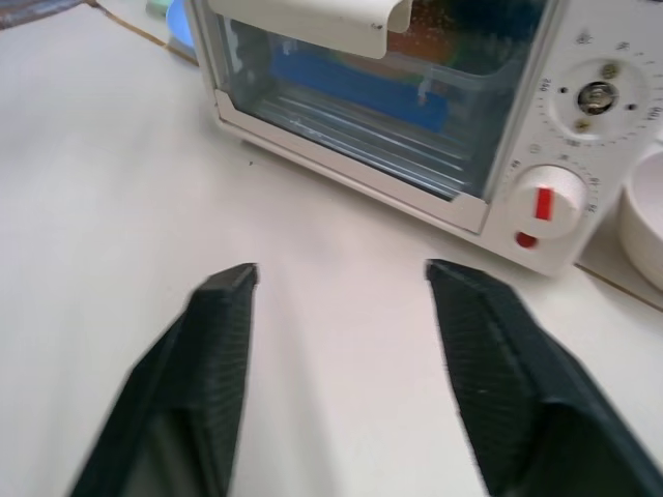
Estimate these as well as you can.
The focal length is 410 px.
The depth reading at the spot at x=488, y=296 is 0.074 m.
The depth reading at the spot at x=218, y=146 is 0.411 m.
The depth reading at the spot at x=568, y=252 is 0.232 m.
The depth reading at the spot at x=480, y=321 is 0.072 m.
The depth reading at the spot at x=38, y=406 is 0.244 m.
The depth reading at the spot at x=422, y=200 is 0.283 m.
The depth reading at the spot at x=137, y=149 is 0.413 m.
